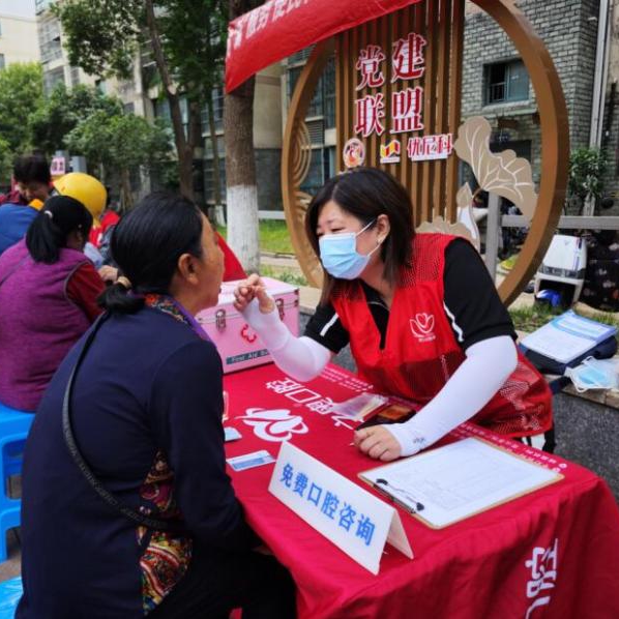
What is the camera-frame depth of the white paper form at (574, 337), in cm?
221.9
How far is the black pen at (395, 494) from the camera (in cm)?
121.3
